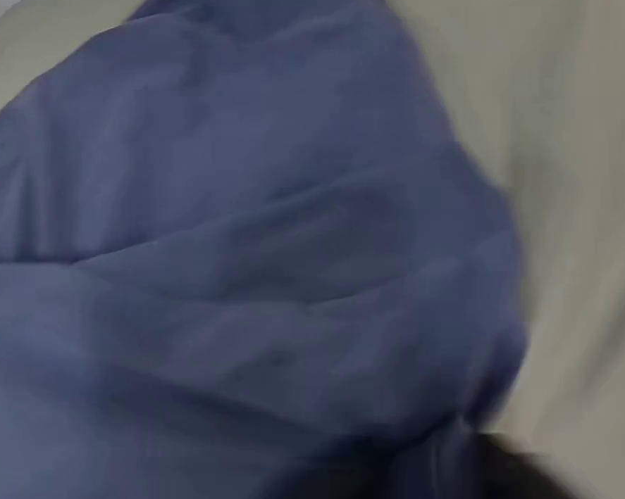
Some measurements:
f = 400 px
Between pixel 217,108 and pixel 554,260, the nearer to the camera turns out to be pixel 554,260.
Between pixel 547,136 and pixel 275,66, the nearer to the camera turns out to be pixel 547,136.
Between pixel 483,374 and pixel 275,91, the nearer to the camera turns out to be pixel 483,374.
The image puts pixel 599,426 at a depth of 0.086 meters.
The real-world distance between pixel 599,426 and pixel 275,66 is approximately 0.202 meters.
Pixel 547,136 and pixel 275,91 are 0.121 meters apart.
